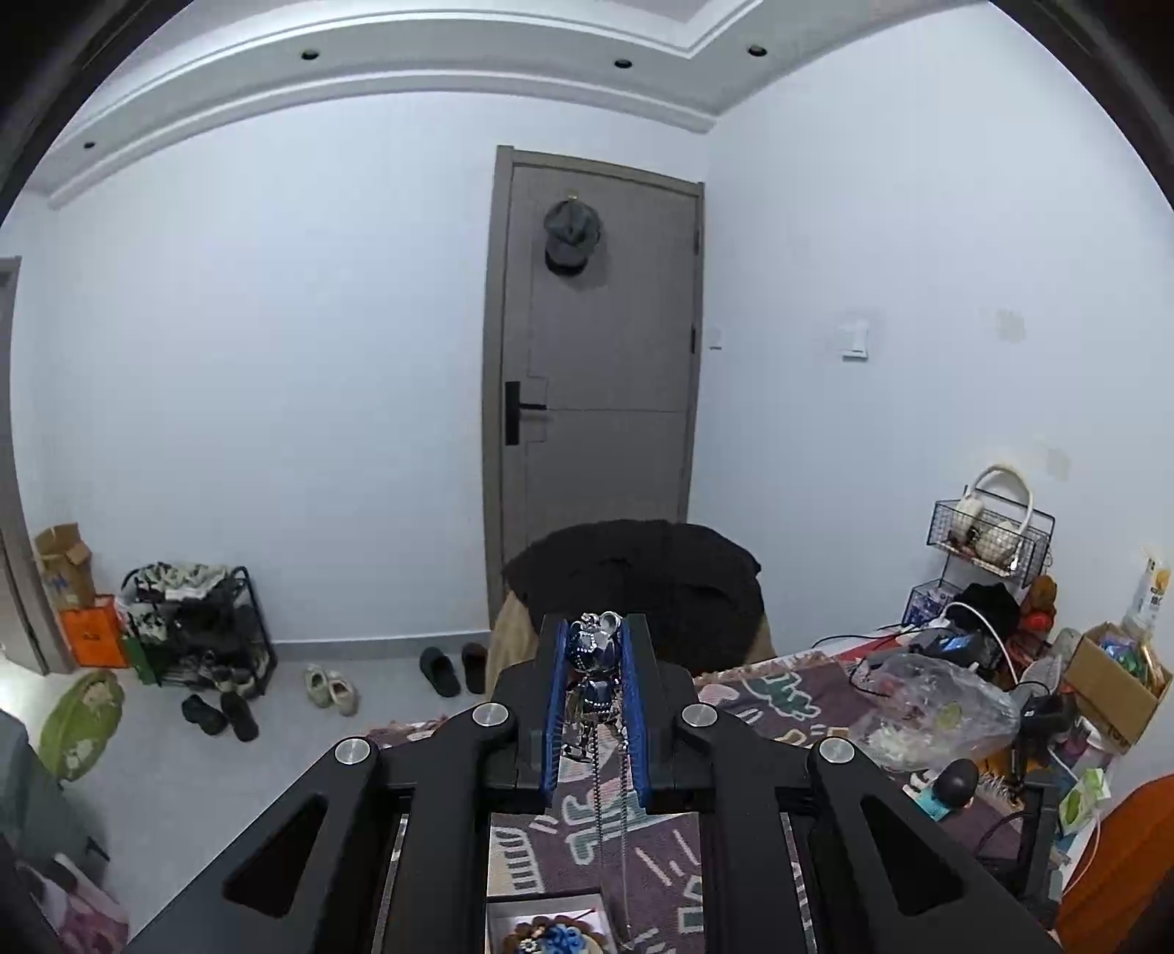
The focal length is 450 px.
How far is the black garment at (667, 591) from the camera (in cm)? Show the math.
Actual span ≈ 46.6 cm
Edges: (522, 553), (762, 617)
Apparent span = √((762 - 522)² + (617 - 553)²) = 248 px
Distance from the camera = focal length × actual span / apparent span = 450 × 46.6 / 248 = 84.6 cm
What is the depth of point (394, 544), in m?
1.623
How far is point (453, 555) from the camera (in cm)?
171.7
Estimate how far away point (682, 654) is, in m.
0.766
